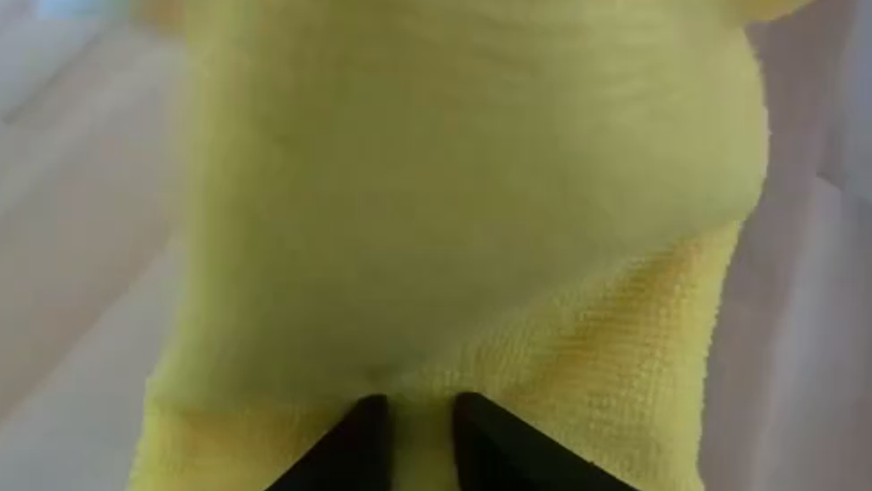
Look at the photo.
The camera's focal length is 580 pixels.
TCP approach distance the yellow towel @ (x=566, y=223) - 2.2 centimetres
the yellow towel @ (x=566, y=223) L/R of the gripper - right
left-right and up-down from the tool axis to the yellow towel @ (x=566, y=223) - right 3.1 centimetres, up 3.3 centimetres
